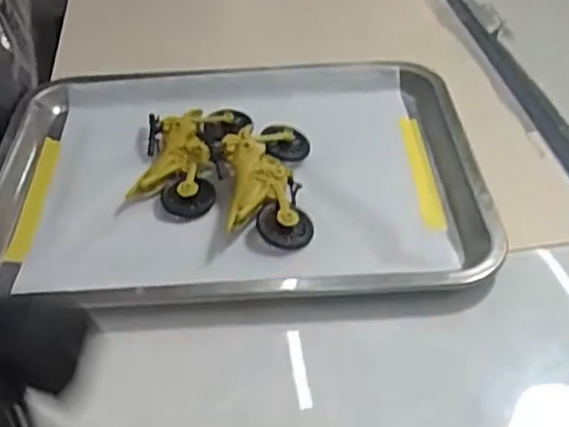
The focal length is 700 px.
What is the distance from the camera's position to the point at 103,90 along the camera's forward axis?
1.932 feet

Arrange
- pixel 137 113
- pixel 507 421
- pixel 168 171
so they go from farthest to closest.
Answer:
1. pixel 137 113
2. pixel 168 171
3. pixel 507 421

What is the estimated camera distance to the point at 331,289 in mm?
421

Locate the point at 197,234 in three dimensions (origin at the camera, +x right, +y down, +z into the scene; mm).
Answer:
(-58, 14, 472)

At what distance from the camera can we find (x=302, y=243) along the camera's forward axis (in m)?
0.463

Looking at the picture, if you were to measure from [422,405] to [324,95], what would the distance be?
28.3 cm

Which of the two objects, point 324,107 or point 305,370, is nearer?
point 305,370

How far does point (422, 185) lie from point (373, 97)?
0.094 m

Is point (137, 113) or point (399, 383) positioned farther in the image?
point (137, 113)

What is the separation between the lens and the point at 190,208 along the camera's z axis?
1.591 feet

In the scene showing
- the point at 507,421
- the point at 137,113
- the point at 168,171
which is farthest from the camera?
the point at 137,113

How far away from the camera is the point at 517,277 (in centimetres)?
44.4

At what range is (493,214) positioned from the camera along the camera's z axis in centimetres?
46.6

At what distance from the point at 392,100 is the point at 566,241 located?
19.4 centimetres

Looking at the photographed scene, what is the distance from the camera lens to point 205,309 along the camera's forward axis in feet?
1.385

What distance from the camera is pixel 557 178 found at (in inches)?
20.19

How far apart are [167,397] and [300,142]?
0.217m

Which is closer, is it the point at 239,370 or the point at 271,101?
the point at 239,370

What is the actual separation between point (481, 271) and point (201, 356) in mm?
175

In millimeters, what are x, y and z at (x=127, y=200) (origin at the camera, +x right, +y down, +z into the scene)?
(-111, -10, 496)

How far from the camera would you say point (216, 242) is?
465mm

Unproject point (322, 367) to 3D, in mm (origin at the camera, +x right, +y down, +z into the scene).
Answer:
(22, 91, 417)

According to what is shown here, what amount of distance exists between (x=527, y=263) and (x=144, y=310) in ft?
0.796
